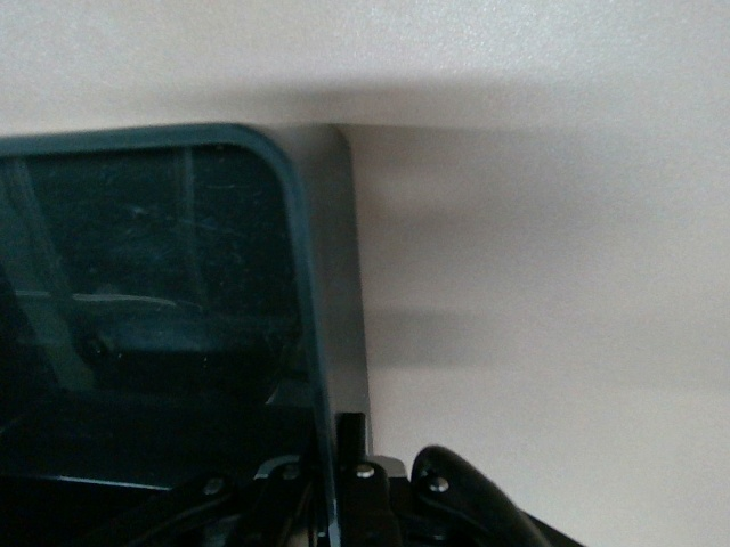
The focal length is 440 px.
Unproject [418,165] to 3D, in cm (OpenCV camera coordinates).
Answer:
(2.0, -4.3, 17.5)

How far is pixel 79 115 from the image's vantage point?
0.614ft

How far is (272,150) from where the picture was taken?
0.323 feet

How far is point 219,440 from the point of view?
24.9cm

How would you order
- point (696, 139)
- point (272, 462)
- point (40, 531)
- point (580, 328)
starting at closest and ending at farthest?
point (272, 462), point (696, 139), point (580, 328), point (40, 531)

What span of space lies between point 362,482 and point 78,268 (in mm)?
189

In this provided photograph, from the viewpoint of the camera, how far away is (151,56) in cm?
17.2

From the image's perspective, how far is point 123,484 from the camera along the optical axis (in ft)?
0.850

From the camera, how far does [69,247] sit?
0.216 meters

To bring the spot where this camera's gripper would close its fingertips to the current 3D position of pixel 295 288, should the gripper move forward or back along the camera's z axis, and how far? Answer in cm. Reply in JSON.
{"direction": "forward", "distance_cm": 4.2}

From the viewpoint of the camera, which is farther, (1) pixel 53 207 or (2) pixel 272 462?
(1) pixel 53 207

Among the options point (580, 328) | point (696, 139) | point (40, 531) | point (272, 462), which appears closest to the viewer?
point (272, 462)

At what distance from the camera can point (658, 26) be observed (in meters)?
0.144

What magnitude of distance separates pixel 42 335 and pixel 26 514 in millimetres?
94

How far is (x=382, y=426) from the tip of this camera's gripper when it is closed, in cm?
7.5

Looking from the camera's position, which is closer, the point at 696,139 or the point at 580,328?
the point at 696,139

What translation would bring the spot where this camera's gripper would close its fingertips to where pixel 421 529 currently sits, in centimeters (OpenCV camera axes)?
(2.4, 0.2, -5.8)

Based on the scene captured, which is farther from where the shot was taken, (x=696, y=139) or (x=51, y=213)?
(x=51, y=213)

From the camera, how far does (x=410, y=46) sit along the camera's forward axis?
0.158 metres

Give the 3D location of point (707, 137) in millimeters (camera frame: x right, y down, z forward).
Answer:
(121, -49, 155)

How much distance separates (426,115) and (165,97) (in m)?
0.106

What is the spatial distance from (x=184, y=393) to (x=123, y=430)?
50mm

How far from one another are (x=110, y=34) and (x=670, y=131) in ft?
0.703

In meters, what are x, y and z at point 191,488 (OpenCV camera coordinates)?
(-0.044, 0.053, 0.109)

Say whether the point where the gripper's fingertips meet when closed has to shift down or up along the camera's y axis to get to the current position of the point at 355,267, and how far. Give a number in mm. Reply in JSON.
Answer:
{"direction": "up", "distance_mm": 63}

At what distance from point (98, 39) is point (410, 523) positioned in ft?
0.669

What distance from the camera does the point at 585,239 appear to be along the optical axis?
177 millimetres
